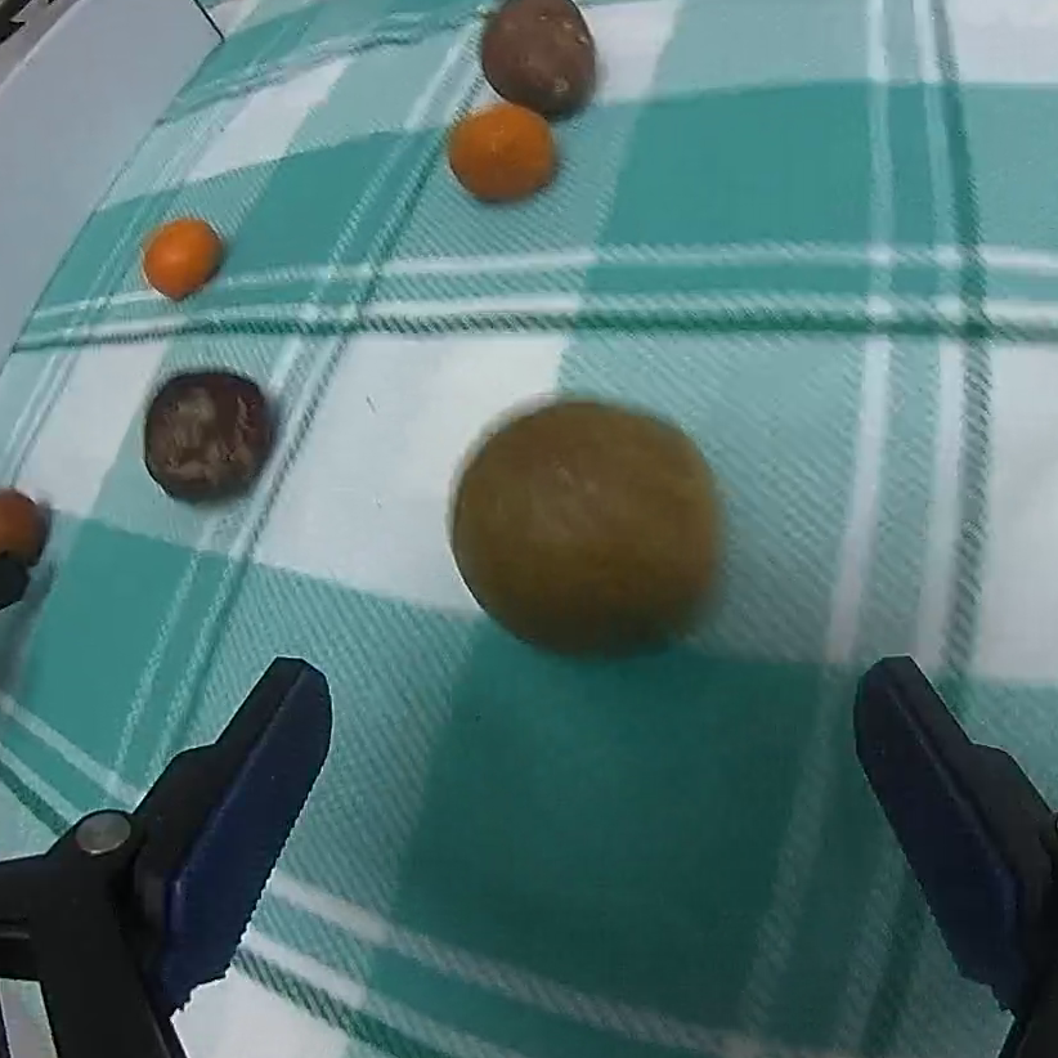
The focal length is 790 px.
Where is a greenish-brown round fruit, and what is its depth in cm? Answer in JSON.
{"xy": [586, 524], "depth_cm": 13.1}
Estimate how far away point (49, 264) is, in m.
0.360
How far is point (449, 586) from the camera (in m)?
0.176
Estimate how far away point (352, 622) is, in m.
0.180
